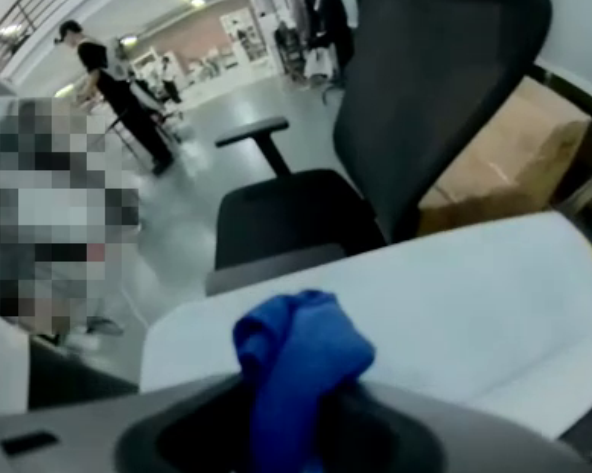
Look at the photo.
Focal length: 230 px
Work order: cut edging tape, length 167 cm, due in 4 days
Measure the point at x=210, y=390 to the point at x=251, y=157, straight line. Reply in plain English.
I get 7.1 ft.

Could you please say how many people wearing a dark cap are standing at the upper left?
There is one person wearing a dark cap there.

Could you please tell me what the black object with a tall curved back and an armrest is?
An office chair

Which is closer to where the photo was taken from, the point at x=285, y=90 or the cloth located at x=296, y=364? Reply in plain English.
The cloth located at x=296, y=364 is the nearer one.

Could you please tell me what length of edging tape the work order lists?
167 cm

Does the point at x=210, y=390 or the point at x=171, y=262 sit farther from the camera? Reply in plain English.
The point at x=171, y=262 is further away.

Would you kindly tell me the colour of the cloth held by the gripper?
The cloth is blue.

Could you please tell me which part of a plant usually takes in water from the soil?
The roots

